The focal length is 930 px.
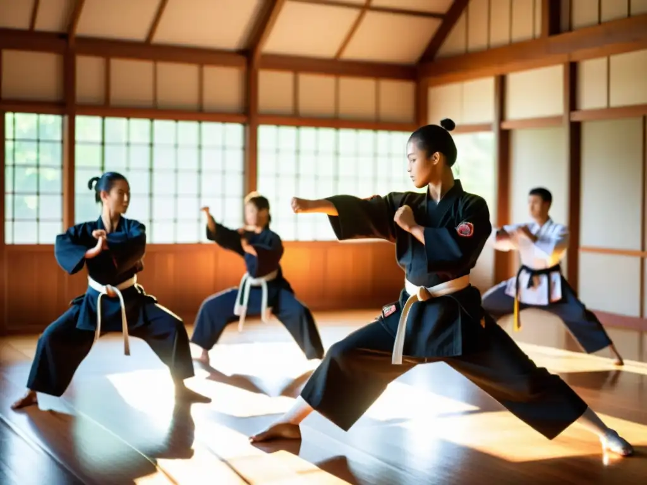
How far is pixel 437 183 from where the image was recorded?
3.39 metres

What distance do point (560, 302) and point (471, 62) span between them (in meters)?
3.24

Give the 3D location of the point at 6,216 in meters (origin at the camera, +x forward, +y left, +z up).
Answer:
(6.89, 2.36, 0.20)

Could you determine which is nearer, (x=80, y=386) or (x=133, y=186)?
(x=80, y=386)

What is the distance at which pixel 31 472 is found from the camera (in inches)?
125

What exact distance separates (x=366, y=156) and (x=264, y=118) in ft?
3.78

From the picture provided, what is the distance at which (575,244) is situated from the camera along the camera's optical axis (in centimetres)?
727

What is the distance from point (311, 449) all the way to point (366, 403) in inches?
11.2

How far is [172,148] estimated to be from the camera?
24.9 feet

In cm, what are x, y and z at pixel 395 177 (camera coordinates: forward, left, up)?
(873, -68, 61)

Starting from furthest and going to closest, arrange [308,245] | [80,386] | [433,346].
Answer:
[308,245] > [80,386] > [433,346]

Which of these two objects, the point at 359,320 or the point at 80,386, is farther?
the point at 359,320

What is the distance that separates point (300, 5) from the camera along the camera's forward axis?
7555 mm

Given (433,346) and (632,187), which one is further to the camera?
(632,187)

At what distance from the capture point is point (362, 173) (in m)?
8.53

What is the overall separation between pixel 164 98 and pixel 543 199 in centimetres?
338

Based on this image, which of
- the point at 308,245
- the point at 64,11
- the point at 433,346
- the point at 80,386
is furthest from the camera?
the point at 308,245

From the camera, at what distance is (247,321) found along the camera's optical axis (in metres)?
7.46

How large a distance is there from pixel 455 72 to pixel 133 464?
564 centimetres

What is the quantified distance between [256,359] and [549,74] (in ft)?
11.3

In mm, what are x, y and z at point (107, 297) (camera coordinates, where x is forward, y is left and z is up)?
(4254, 990, -251)

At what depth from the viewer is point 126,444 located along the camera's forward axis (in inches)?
141

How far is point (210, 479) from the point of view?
3.14 meters
